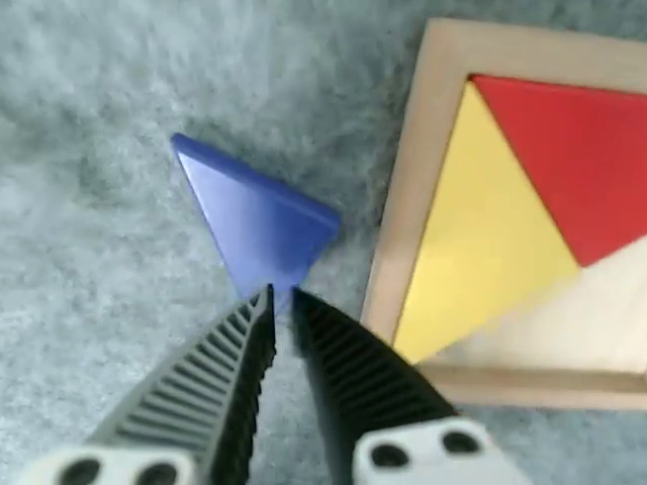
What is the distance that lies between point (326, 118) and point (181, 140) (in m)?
0.038

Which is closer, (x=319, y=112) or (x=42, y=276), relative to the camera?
(x=319, y=112)

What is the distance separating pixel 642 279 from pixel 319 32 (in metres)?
0.125

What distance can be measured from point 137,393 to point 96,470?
0.019 meters

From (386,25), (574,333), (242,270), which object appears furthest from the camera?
(574,333)

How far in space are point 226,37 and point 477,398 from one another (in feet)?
0.470

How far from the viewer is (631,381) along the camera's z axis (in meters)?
0.168

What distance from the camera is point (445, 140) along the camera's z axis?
117 millimetres

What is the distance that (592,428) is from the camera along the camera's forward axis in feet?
0.601

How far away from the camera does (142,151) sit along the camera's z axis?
0.406ft

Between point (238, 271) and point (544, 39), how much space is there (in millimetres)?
98

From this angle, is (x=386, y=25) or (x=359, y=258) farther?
(x=359, y=258)

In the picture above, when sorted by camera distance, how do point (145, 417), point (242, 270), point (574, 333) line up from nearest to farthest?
point (145, 417), point (242, 270), point (574, 333)

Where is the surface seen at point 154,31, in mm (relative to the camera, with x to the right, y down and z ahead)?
(-40, -51, 110)

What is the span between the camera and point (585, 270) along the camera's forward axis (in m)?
0.144

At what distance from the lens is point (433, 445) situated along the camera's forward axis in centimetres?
7.4

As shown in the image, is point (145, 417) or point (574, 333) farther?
point (574, 333)

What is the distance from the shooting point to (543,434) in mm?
185

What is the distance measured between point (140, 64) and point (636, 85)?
0.397 ft

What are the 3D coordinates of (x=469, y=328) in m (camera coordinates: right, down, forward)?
(0.048, 0.027, 0.147)

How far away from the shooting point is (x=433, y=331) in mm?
147

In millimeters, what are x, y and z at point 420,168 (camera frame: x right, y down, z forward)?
(26, -20, 121)

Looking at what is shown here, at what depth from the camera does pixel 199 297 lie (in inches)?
5.83
